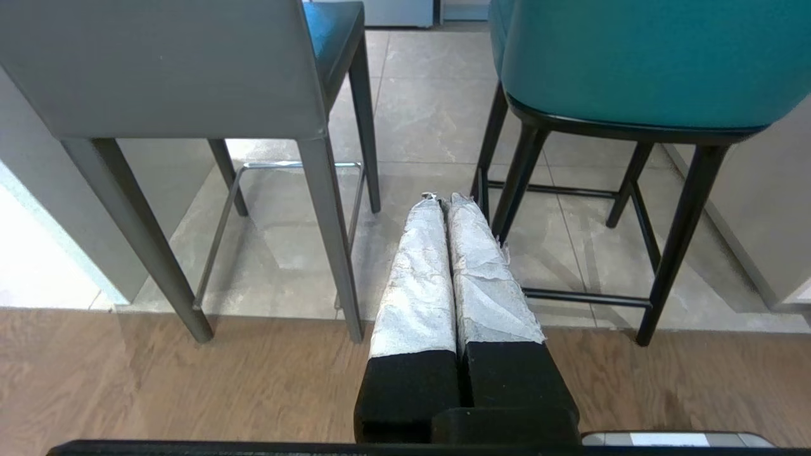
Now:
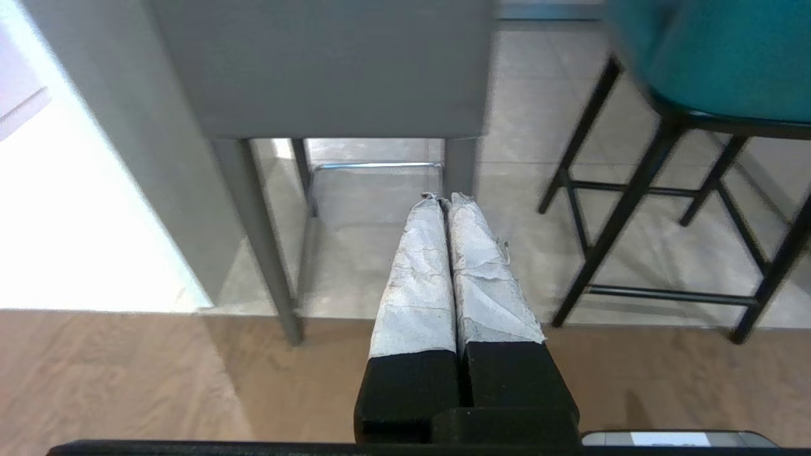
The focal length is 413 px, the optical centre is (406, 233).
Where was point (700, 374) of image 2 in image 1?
[600, 376]
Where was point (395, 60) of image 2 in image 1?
[214, 62]
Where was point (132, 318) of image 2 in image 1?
[48, 314]
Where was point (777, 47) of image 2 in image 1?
[589, 51]
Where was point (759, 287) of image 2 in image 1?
[652, 289]
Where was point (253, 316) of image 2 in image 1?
[166, 313]
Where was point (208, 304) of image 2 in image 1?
[123, 301]
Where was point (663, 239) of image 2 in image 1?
[587, 240]
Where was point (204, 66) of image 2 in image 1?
[30, 66]
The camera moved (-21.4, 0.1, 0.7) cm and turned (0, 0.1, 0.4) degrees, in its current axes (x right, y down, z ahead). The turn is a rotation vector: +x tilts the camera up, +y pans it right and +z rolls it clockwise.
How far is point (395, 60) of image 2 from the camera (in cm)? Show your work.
Same point in image 1: (214, 62)
Lens distortion: small
With the camera's turn undone = (214, 62) rotated by (0, -0.1, -0.4) degrees = (212, 63)
Disparity in x = 212 - 395 = -183 px
Pixels from centre = 212 - 406 = -194 px
Depth = (focal length · move right - pixels from centre · move ahead) / disparity = (413 · (-21.4) - (-194) · 0.7) / (-183) = (-8838.2 - (-135.8)) / (-183) = -8702.4 / (-183) = 47.6 cm
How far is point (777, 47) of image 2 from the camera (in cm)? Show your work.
Same point in image 1: (589, 51)
Lens distortion: small
With the camera's turn undone = (589, 51) rotated by (0, -0.1, -0.4) degrees = (587, 50)
Disparity in x = 587 - 777 = -190 px
Pixels from centre = 587 - 406 = 181 px
Depth = (focal length · move right - pixels from centre · move ahead) / disparity = (413 · (-21.4) - 181 · 0.7) / (-190) = (-8838.2 - 126.7) / (-190) = -8964.9 / (-190) = 47.2 cm
